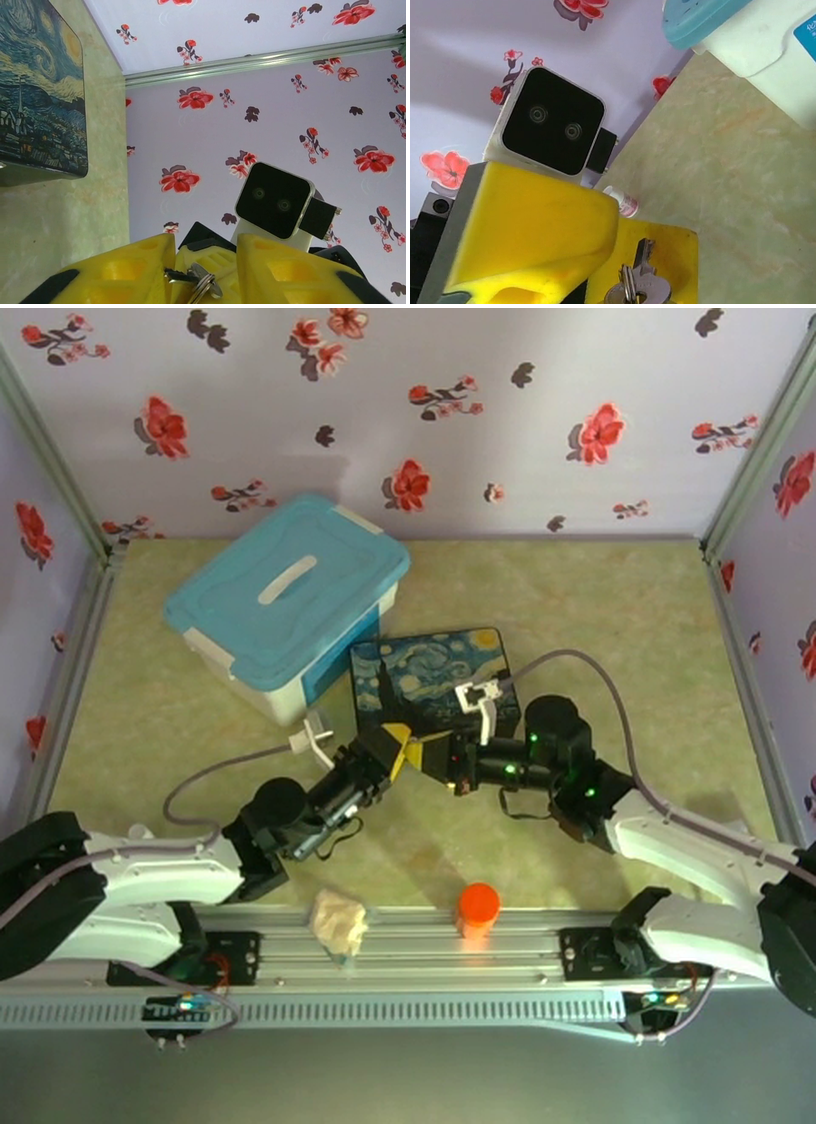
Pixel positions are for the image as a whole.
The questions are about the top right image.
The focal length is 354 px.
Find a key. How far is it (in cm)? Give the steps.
Pixel: (639, 275)
Edge pixels: (620, 270), (669, 298)
Size in pixels = sqrt((669 - 620)^2 + (298 - 270)^2) = 56 px
True size: about 1.4 cm
Depth = focal length * true size / size in pixels = 354 * 1.4 / 56 = 8.8 cm
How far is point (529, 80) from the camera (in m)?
0.157
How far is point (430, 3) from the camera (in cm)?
56.5
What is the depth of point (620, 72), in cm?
69.8
